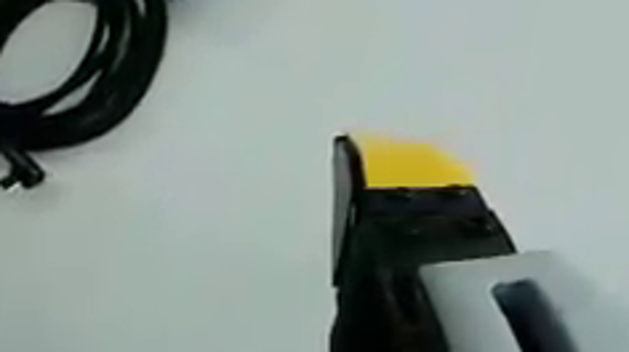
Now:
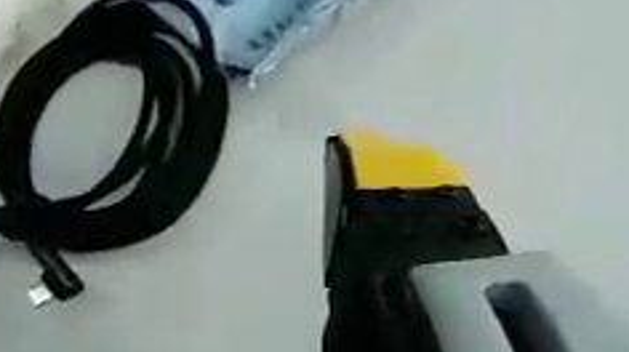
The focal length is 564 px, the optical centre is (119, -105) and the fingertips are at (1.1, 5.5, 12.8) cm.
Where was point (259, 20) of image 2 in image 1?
out of view
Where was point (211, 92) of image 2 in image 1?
[154, 14]
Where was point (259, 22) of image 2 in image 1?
out of view
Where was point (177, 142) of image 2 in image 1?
[124, 55]
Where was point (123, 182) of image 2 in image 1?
[78, 87]
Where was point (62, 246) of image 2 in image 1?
[28, 147]
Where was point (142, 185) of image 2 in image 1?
[95, 90]
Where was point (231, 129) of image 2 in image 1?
[170, 38]
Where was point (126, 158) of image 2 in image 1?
[81, 69]
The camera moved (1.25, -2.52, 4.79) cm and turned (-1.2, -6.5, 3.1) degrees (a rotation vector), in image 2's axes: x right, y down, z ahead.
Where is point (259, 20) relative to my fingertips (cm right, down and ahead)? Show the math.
Match in image 1: out of view, so can't triangulate
Depth ≈ 19.1 cm
Right of the camera ≈ 4.9 cm
Down from the camera ≈ 4.4 cm
Offset = (right, down, depth) - fingertips = (4.9, 4.4, 19.1) - (1.1, 5.5, 12.8) = (3.8, -1.1, 6.3) cm
Is that point where the fingertips would close? no
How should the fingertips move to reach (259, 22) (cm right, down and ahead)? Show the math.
Match in image 1: out of view, so can't triangulate
Depth ≈ 19.0 cm
Right of the camera ≈ 4.9 cm
Down from the camera ≈ 4.5 cm
Offset = (right, down, depth) - fingertips = (4.9, 4.5, 19.0) - (1.1, 5.5, 12.8) = (3.8, -1.0, 6.2) cm
Is that point where the fingertips would close? no
